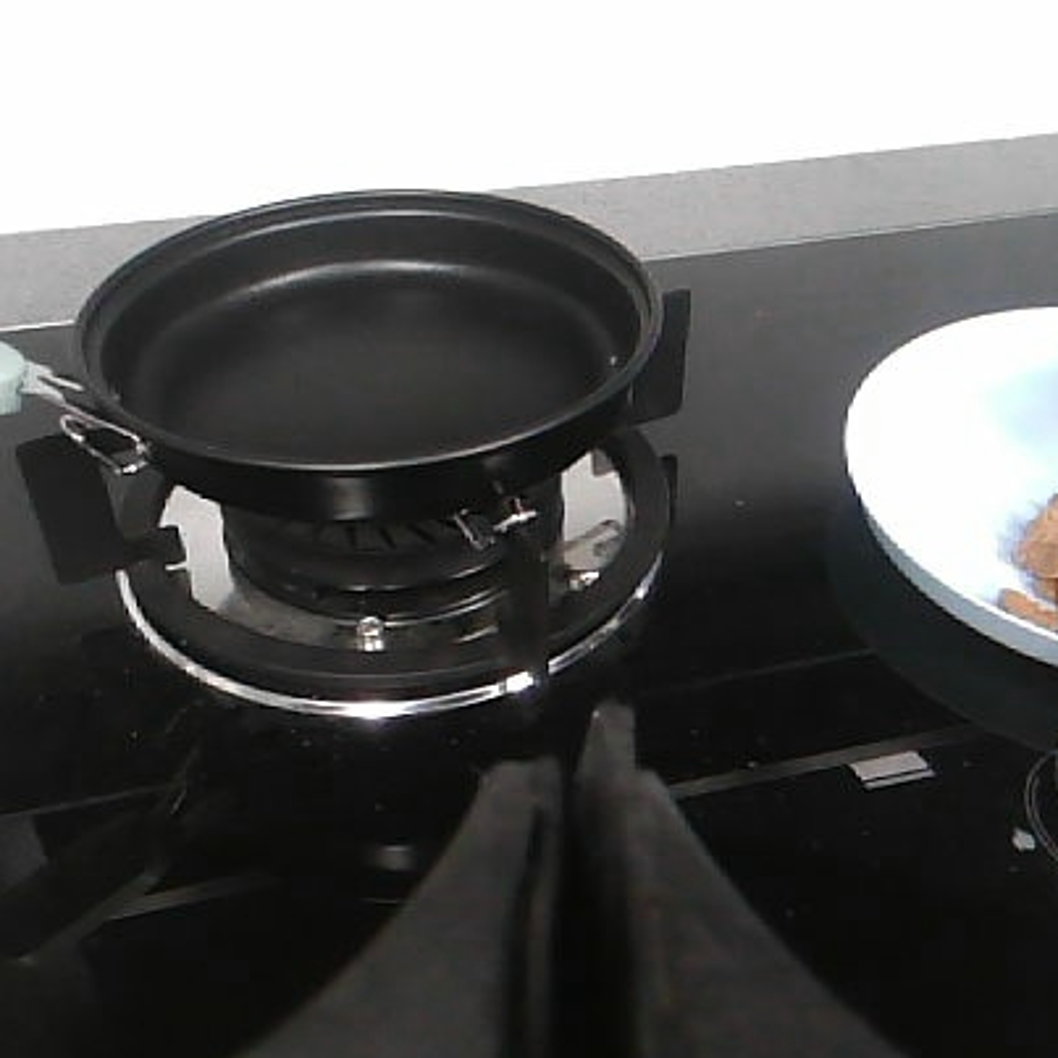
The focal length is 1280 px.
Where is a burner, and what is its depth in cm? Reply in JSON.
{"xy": [284, 613], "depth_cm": 37.8}
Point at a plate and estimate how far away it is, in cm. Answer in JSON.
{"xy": [996, 413], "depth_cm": 47.0}
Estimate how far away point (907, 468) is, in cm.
44.1
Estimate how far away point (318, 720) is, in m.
0.36
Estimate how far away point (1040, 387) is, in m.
0.48
